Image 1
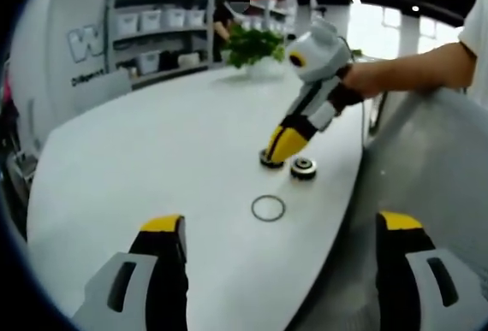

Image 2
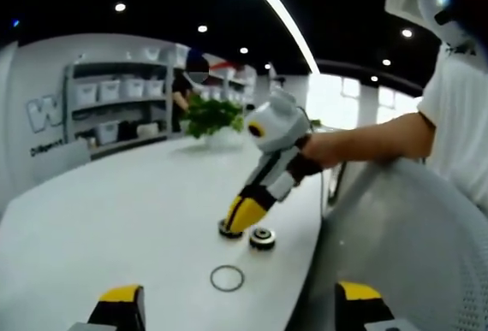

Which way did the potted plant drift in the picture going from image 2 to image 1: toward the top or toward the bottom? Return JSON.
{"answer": "toward the top"}
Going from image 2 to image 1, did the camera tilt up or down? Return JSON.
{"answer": "down"}
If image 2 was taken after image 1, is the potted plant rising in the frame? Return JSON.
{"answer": "no"}
